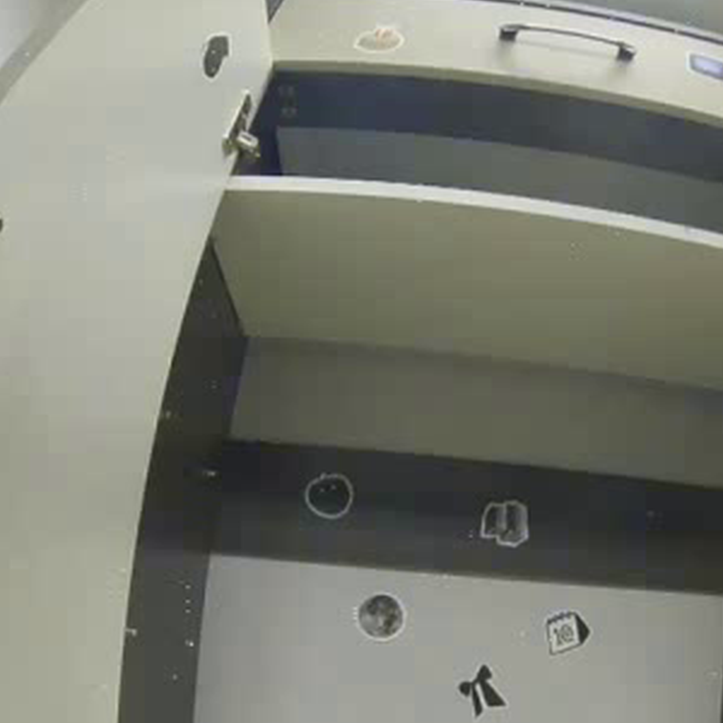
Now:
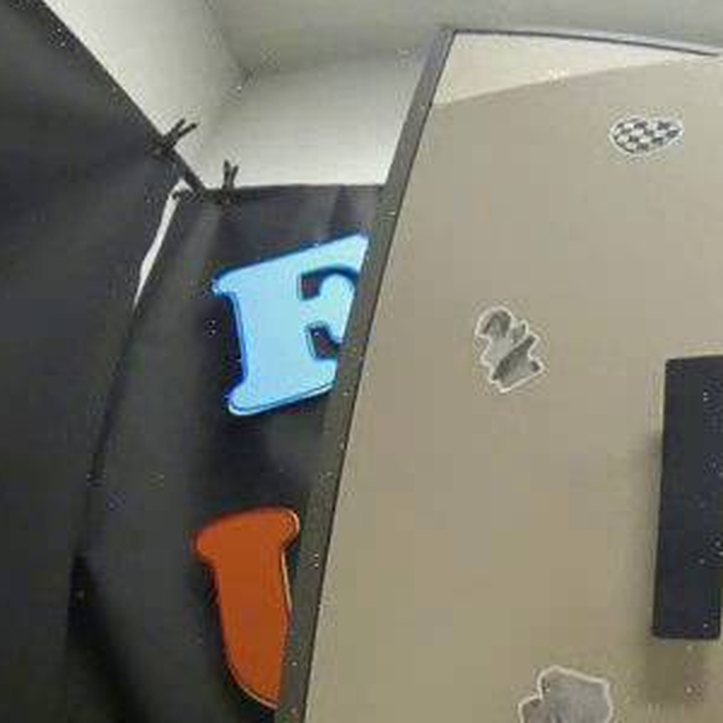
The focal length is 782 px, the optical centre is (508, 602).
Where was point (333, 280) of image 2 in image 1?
hidden
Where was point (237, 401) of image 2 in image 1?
hidden
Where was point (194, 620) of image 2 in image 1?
hidden
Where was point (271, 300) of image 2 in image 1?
hidden
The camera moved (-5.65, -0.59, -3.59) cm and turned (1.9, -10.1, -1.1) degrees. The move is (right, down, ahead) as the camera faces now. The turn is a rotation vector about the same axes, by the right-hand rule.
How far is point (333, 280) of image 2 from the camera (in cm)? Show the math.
Same point in image 1: hidden, so can't triangulate
Depth by eye ≈ 111.7 cm
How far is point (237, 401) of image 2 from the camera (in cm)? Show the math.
Same point in image 1: hidden, so can't triangulate
Depth by eye ≈ 107.3 cm
